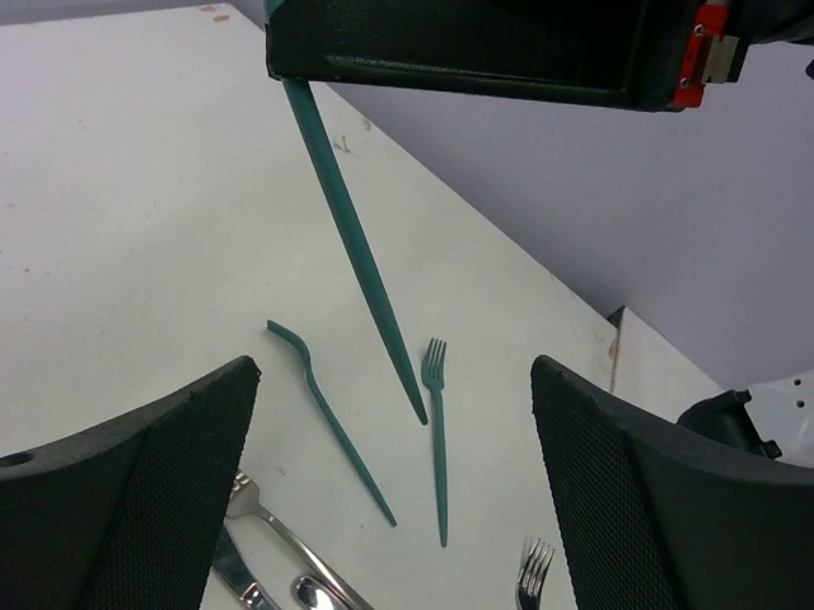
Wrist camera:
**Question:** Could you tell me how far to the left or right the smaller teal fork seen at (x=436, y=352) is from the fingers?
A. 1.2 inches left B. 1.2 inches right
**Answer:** B

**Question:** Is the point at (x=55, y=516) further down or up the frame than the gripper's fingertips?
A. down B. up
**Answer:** A

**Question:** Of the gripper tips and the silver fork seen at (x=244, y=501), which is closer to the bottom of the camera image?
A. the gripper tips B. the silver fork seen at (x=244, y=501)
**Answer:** B

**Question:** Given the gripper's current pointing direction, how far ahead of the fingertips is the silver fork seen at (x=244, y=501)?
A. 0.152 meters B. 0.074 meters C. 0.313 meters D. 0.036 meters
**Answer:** D

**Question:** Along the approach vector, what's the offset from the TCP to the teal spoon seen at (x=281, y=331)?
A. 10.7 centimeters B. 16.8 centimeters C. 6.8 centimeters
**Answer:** B

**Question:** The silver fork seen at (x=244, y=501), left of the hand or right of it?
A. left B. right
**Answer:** A

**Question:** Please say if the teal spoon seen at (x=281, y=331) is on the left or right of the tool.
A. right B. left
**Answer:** B

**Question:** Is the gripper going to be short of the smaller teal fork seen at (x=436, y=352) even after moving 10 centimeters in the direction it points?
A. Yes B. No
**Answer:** A

